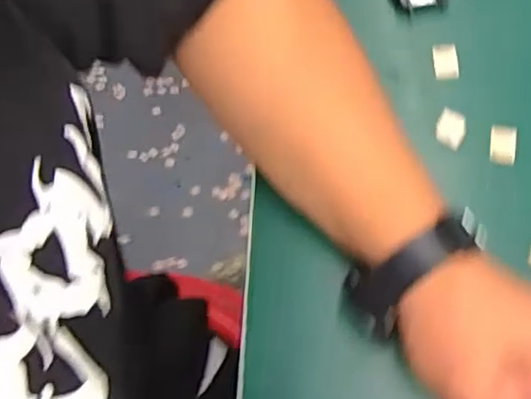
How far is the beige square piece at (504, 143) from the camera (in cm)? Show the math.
Edge pixels: (503, 126), (503, 165)
Physical size ~ 2.4 cm
Size in the image = 165 - 126 = 39 px
Focal length ~ 650 px
Depth = focal length * physical size / size in the image = 650 * 2.4 / 39 = 40.0 cm
